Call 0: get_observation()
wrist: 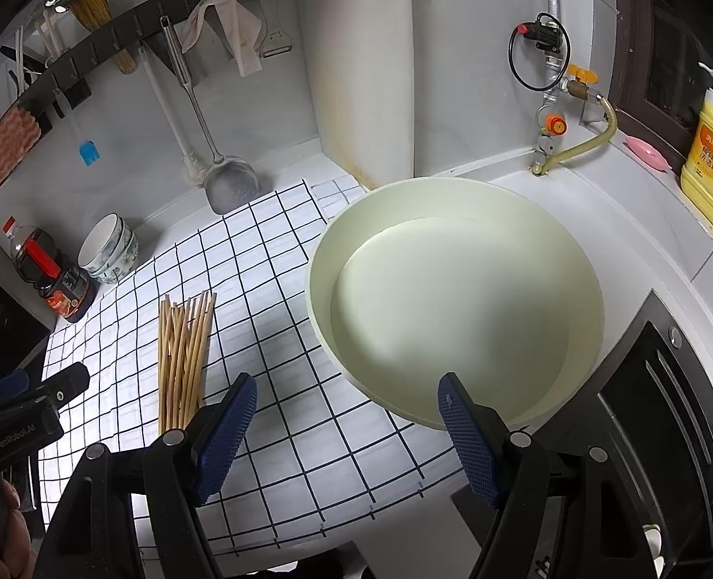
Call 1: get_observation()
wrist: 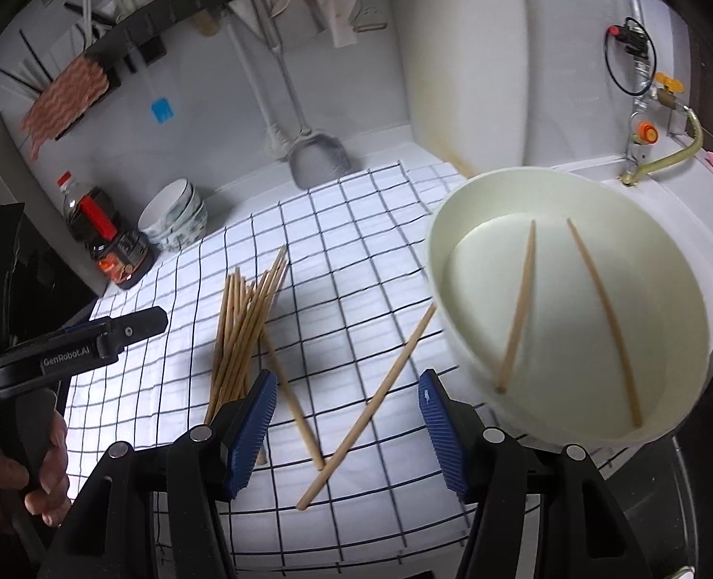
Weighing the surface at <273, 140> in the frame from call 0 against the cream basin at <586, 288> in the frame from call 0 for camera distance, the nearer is the cream basin at <586, 288> in the frame from call 0.
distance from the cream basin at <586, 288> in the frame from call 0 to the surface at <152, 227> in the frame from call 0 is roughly 70.2 cm
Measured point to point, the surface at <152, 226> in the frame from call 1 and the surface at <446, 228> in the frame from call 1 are 41.7 cm apart.
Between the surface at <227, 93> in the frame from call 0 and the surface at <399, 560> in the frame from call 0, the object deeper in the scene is the surface at <227, 93> in the frame from call 0.
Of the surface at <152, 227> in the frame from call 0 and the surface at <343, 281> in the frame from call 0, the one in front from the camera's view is the surface at <343, 281> in the frame from call 0.
